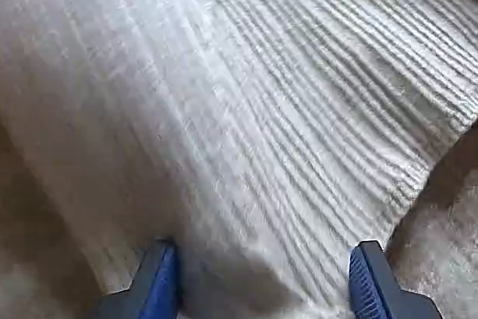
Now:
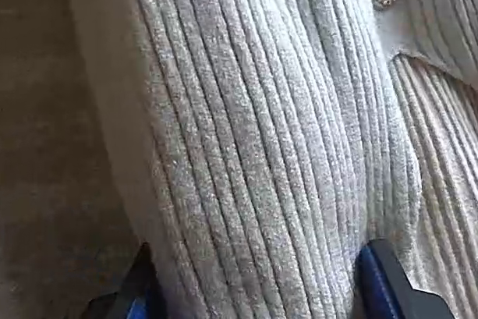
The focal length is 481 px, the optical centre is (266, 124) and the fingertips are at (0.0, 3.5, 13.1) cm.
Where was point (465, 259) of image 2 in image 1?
[363, 76]
